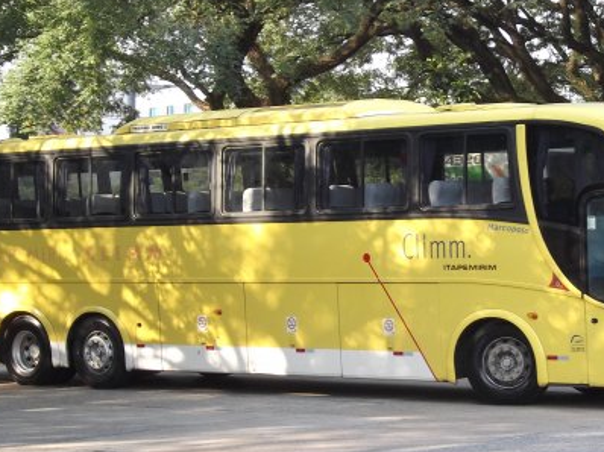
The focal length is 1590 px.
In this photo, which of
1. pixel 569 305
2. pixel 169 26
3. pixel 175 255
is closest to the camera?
pixel 569 305

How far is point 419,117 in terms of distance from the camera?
18361 mm

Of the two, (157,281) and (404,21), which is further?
(404,21)

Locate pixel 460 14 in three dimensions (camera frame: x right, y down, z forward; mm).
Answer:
(3155, -4213, 31474)

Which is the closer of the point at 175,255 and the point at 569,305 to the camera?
the point at 569,305

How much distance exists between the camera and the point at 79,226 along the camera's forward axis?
69.8 feet

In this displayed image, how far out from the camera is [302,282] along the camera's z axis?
19.2m

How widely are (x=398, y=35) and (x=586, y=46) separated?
4.12m

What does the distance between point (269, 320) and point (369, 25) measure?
1185 cm

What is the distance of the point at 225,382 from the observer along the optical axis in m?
22.0

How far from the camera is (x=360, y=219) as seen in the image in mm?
18660

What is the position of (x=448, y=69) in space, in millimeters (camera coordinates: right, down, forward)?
(3316, -3557, 35831)

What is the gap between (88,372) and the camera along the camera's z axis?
21.2 m

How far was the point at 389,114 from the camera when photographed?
1878 cm

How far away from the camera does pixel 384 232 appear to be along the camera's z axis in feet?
60.5

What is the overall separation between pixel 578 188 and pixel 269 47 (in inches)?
622

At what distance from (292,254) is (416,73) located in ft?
59.2

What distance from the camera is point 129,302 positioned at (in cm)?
2085

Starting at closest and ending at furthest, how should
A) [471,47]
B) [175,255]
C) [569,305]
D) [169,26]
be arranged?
[569,305]
[175,255]
[169,26]
[471,47]

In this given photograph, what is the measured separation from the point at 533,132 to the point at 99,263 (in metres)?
6.58

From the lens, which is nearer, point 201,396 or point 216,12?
point 201,396

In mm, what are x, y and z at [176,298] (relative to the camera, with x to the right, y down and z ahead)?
(-1607, 926, 20408)

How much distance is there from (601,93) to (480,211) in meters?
18.2
